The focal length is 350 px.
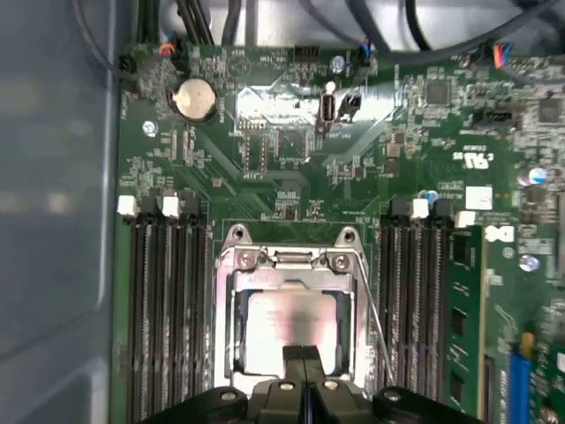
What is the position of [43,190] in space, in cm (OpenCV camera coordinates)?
(-8.7, -0.9, 12.8)

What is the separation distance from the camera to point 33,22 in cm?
12.0

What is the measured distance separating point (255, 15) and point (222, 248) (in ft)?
0.426

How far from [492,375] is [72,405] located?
19.5 cm

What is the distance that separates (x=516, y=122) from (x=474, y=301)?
3.77 inches

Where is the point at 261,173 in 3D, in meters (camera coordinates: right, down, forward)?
(-0.010, -0.021, 0.178)

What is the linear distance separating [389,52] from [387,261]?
99 millimetres

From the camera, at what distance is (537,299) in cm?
17.7

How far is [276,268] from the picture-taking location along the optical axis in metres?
0.171

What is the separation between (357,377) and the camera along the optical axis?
0.571ft

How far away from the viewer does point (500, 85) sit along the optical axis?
0.179 m

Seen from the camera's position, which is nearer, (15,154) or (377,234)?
(15,154)

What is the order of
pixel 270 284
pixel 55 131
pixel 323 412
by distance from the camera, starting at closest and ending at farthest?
pixel 323 412 < pixel 55 131 < pixel 270 284

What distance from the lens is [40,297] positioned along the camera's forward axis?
0.127 metres

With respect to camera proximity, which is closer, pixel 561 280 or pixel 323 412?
pixel 323 412

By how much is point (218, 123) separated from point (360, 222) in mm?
88

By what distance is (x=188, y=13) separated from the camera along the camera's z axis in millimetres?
189

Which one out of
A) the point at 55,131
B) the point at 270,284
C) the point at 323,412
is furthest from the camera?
the point at 270,284

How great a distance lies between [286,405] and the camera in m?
0.094

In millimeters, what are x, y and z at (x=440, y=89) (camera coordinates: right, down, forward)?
(82, -65, 179)

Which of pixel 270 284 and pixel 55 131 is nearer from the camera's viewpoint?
pixel 55 131

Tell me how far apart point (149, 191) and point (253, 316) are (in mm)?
82

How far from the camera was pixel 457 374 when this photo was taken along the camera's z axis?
15.9cm
